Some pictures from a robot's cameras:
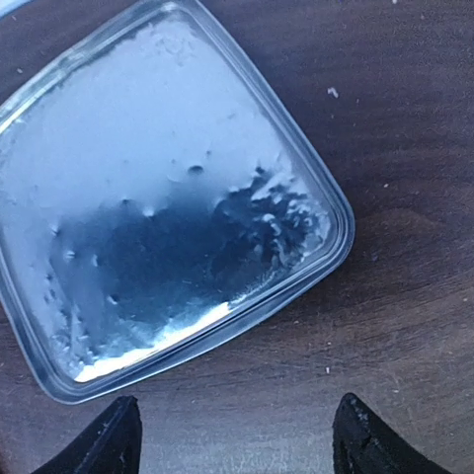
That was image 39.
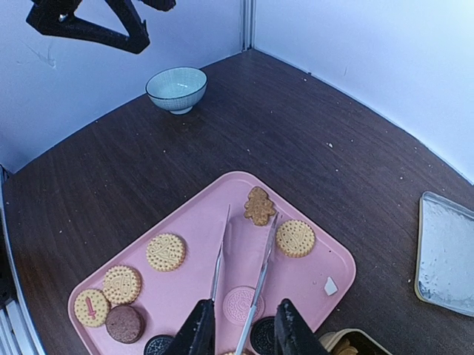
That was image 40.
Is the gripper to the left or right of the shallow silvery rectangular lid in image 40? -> Left
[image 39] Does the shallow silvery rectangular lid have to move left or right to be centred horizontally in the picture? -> Right
